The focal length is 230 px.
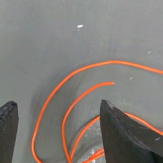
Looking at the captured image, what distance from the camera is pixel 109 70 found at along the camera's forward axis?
0.193m

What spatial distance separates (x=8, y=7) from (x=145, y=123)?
0.478ft

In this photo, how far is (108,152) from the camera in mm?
124

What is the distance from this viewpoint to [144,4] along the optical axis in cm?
20.2

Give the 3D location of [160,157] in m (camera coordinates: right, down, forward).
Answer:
(0.020, 0.020, 0.062)

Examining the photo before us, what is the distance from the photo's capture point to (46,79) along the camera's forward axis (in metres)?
0.180

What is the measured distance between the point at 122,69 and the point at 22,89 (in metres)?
0.083

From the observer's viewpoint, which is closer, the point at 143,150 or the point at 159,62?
the point at 143,150

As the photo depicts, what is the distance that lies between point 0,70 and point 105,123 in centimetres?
9.1

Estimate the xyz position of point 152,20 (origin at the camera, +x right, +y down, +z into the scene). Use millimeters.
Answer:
(60, -53, 203)

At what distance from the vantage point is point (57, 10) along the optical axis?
184mm

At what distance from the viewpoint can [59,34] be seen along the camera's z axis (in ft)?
0.601

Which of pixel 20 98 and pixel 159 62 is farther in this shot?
pixel 159 62

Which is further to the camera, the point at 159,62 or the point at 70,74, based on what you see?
the point at 159,62

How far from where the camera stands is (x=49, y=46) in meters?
0.181

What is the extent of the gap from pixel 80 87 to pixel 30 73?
0.041m

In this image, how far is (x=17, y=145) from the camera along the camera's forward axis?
173 millimetres
